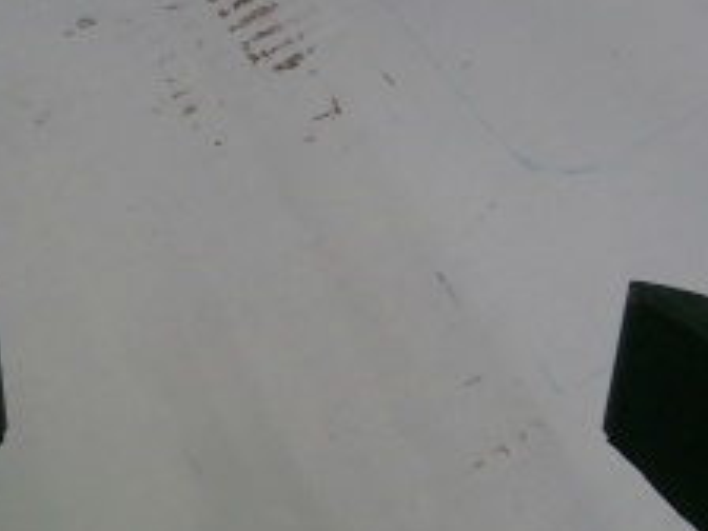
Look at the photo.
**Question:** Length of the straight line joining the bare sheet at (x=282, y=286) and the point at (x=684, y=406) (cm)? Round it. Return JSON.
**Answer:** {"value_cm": 21}

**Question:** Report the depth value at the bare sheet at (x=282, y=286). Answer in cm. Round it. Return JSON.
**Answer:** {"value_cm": 28}

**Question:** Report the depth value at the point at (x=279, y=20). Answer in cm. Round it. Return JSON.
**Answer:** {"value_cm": 34}

